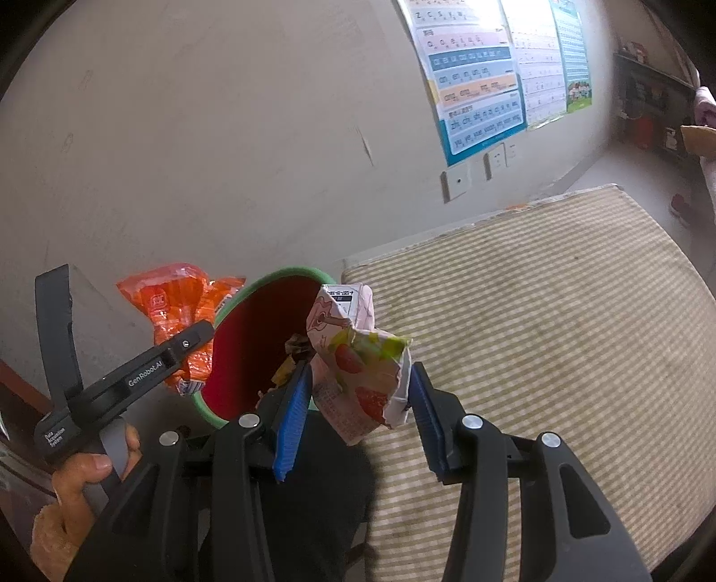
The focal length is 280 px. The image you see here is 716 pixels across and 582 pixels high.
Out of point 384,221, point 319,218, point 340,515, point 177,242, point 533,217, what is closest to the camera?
point 340,515

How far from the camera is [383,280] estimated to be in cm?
35.8

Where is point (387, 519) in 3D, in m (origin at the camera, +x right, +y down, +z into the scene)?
(0.026, 0.188, 0.184)

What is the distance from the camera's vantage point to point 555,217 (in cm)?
31.7

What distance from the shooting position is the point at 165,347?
13.8 centimetres

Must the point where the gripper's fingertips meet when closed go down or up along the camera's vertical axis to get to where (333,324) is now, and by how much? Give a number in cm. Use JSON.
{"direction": "up", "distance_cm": 2.7}

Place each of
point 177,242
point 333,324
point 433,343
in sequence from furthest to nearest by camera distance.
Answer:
1. point 177,242
2. point 433,343
3. point 333,324

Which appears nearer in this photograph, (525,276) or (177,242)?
(525,276)

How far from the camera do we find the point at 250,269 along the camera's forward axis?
0.518 m

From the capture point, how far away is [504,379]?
227 mm

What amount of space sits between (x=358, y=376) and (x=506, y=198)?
0.907 m

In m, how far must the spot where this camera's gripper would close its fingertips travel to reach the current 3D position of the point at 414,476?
0.145

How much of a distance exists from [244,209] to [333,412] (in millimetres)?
433

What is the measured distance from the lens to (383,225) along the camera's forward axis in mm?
615

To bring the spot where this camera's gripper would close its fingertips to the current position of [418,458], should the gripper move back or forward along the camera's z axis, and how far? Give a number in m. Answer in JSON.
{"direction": "forward", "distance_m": 0.082}

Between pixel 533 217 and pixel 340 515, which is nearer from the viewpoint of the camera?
pixel 340 515

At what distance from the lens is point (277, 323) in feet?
1.521

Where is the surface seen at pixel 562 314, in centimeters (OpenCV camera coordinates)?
(22.0, 1.2, 23.8)

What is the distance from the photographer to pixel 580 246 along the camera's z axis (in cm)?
27.3

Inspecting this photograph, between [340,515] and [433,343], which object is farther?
[433,343]

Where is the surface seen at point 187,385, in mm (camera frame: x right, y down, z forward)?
(-139, 67, 186)

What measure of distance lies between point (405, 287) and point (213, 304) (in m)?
0.222

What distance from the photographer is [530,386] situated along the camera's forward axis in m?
0.212

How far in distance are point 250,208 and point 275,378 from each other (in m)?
0.302

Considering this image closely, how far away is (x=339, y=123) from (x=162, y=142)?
313 mm

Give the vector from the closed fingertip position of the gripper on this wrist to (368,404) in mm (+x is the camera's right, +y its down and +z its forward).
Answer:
(3, 6, -19)

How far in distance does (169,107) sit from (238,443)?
47.2cm
